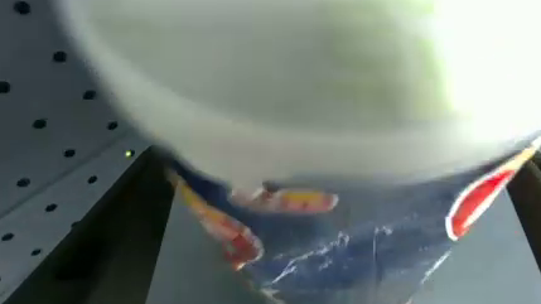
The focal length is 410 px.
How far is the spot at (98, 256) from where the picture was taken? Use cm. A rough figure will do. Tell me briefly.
The range from the camera to the spot at (98, 256) is 9 cm.
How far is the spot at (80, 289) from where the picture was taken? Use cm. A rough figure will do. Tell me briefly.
The range from the camera to the spot at (80, 289) is 8 cm.
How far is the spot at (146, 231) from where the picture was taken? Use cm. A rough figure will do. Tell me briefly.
The range from the camera to the spot at (146, 231) is 11 cm.
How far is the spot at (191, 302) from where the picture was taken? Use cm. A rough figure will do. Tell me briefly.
The range from the camera to the spot at (191, 302) is 24 cm.
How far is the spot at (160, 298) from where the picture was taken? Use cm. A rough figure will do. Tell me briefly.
The range from the camera to the spot at (160, 298) is 24 cm.
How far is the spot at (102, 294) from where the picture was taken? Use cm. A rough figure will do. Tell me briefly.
The range from the camera to the spot at (102, 294) is 8 cm.
